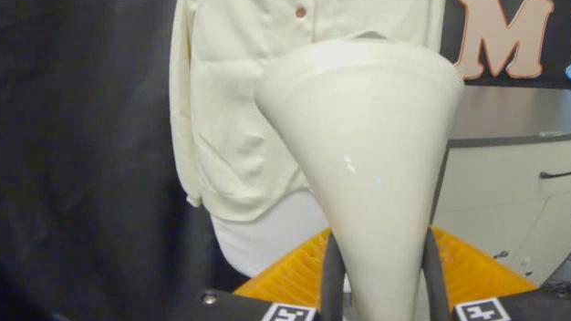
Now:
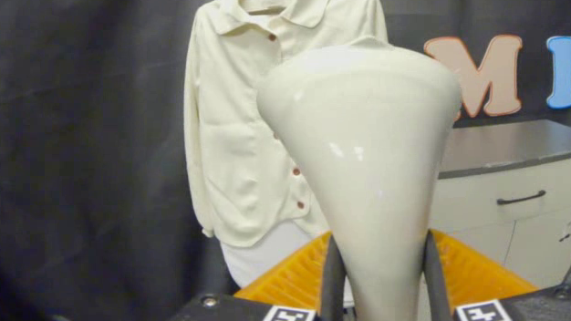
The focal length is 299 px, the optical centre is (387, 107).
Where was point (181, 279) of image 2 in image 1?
[162, 257]
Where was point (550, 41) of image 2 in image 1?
out of view
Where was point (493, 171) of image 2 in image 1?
[543, 141]
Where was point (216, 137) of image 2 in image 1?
[213, 78]
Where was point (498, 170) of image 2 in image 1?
[548, 140]
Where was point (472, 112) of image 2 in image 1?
[494, 71]
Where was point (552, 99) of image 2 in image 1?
[570, 70]
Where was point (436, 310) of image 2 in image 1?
on the gripper
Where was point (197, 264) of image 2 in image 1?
[180, 238]
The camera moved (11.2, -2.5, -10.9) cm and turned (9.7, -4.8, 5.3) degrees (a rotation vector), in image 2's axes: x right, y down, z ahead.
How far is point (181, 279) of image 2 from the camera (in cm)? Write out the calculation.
Same point in image 1: (162, 257)
Lens distortion: too large to triangulate
Depth by eye: about 54.1 cm
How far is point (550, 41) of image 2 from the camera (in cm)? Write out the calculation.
Same point in image 1: out of view, so can't triangulate
Depth by eye: about 94.6 cm
